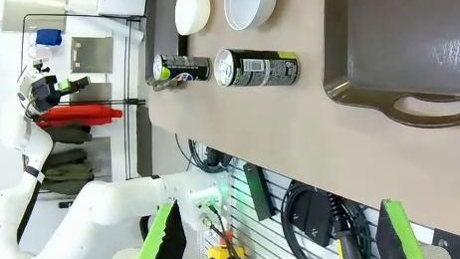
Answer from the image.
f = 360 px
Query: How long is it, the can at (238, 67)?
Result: 12.0 centimeters
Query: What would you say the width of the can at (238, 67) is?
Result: 4.7 centimeters
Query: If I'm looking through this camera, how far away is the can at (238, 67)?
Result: 46.3 centimeters
